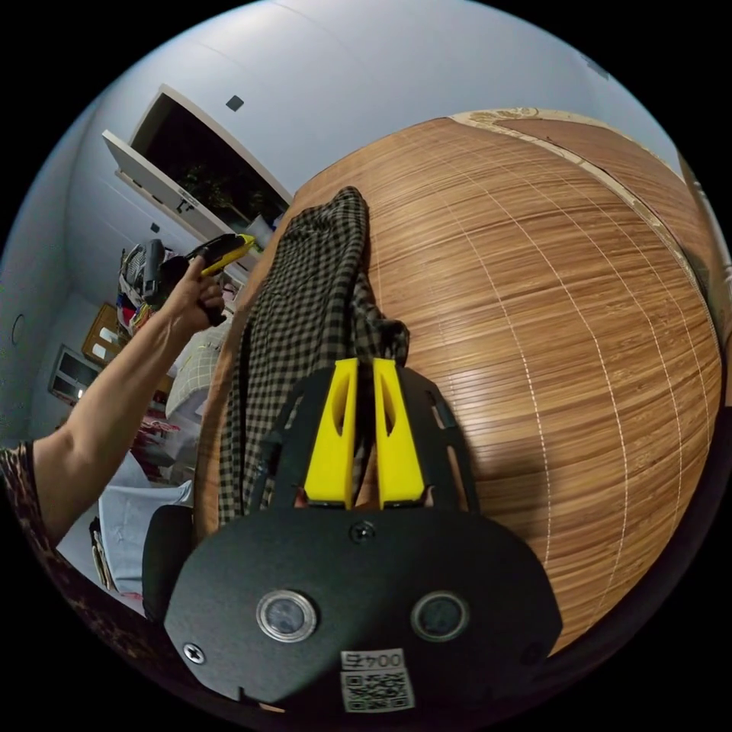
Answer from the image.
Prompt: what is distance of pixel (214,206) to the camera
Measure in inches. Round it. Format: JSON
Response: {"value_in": 73}

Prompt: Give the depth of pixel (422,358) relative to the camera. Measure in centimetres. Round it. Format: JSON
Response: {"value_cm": 18}

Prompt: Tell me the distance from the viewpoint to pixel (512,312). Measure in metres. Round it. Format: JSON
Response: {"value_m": 0.15}

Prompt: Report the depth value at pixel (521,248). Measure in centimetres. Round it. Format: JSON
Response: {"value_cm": 16}

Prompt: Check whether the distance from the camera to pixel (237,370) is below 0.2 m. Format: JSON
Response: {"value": false}

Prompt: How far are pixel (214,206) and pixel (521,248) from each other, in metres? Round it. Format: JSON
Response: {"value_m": 3.43}

